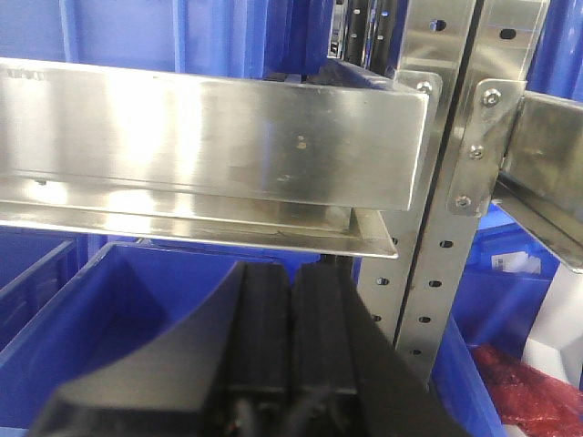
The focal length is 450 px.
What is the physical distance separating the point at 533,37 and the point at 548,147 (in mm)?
89

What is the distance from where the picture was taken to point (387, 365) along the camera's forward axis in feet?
0.26

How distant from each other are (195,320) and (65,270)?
87.4 centimetres

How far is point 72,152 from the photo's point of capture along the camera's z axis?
26.1 cm

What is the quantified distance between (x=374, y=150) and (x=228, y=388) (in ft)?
0.66

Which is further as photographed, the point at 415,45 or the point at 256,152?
the point at 415,45

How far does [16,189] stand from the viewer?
27.8cm

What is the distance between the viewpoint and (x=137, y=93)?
24.7 cm

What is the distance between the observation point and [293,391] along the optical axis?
0.232ft

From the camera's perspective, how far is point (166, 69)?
252 millimetres

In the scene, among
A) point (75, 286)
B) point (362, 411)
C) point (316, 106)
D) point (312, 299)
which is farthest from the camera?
point (75, 286)

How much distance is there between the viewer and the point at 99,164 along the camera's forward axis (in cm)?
26.2

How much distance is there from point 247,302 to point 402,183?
0.18 meters

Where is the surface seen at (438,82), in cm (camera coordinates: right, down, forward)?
(12.9, -9.3, 36.2)

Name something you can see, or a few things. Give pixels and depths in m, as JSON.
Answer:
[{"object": "perforated uprights", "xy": [446, 228], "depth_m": 0.435}]

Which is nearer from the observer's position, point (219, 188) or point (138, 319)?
point (219, 188)

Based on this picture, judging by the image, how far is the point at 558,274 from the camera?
88.2cm

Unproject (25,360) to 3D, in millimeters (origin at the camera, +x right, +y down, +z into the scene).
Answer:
(-341, 219, 604)
